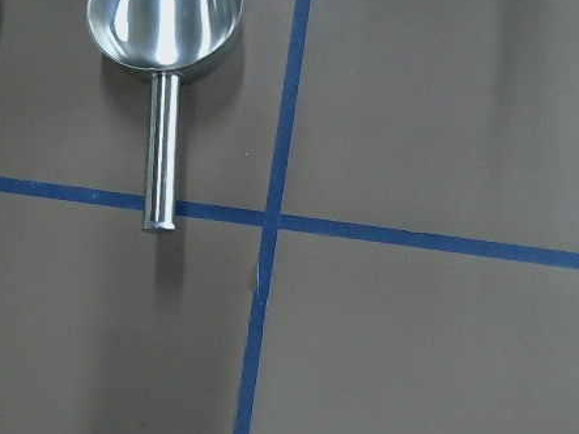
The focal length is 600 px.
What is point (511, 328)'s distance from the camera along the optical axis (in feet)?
1.265

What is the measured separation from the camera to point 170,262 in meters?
0.392

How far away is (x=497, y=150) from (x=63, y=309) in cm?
30.0

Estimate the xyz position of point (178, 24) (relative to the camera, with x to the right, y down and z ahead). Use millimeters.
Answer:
(-71, -124, 382)

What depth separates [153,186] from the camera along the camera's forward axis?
0.342 metres

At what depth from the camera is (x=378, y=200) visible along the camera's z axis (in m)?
0.394

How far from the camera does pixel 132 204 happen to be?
1.299 ft

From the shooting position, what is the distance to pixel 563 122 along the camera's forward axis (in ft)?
1.305

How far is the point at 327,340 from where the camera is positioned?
386 millimetres

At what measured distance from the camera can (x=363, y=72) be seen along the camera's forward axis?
1.321ft

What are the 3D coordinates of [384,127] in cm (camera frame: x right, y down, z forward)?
(6.3, -5.9, 39.9)

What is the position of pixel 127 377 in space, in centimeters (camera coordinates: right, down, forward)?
(-10.3, 10.2, 38.5)

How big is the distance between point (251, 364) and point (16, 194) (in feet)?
0.631

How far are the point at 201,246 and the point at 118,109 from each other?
0.109 meters

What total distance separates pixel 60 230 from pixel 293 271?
15.6cm

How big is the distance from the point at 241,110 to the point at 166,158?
0.077 m

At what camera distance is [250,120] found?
1.314 feet

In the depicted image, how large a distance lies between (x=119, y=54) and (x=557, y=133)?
28.5 centimetres
